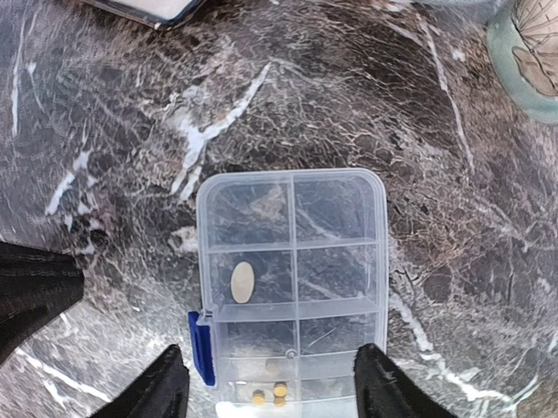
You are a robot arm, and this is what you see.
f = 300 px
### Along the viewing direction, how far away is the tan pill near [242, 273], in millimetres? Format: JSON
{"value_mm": 116}

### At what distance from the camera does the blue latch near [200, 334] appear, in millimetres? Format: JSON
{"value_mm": 96}

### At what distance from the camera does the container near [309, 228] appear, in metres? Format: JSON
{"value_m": 0.119}

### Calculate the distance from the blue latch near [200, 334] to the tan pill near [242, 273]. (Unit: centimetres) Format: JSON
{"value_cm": 3.0}

